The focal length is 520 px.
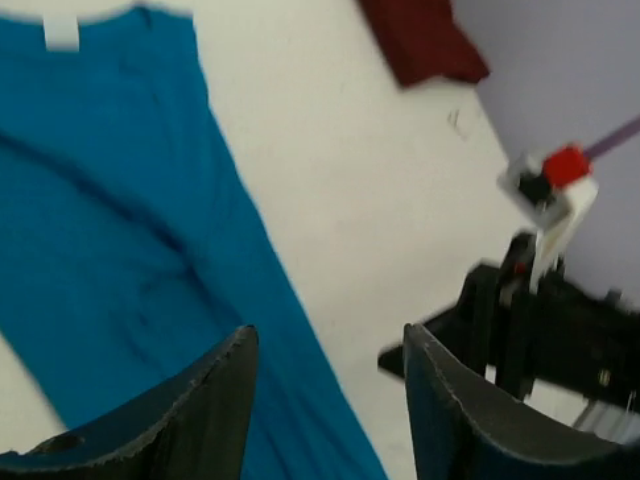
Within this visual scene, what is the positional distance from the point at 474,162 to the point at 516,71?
7.19 inches

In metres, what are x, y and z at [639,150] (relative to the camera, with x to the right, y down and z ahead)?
(0.449, -0.126, 0.687)

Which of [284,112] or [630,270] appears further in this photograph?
[630,270]

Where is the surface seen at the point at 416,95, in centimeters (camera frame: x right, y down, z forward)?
(13.3, -19.9, 70.3)

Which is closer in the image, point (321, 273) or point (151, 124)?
point (151, 124)

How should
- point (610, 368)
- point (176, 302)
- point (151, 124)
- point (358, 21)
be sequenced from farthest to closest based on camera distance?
point (358, 21) → point (151, 124) → point (176, 302) → point (610, 368)

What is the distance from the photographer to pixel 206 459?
0.307 ft

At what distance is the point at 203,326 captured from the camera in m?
0.411

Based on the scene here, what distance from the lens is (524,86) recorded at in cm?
78.1

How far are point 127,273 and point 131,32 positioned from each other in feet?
0.737

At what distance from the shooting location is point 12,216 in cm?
36.3

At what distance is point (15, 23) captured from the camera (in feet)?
1.358

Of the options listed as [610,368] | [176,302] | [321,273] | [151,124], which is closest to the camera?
[610,368]

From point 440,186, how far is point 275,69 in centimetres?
25.4

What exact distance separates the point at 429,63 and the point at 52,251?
531mm

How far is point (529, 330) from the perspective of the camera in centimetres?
27.2

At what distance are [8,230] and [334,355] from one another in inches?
10.90

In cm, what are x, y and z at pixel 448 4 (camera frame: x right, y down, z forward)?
(20.4, -37.5, 80.4)

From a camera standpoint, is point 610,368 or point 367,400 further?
point 367,400

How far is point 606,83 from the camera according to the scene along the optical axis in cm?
69.6

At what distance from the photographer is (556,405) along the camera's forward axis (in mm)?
649

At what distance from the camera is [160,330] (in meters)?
0.390

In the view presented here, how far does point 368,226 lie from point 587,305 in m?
0.309
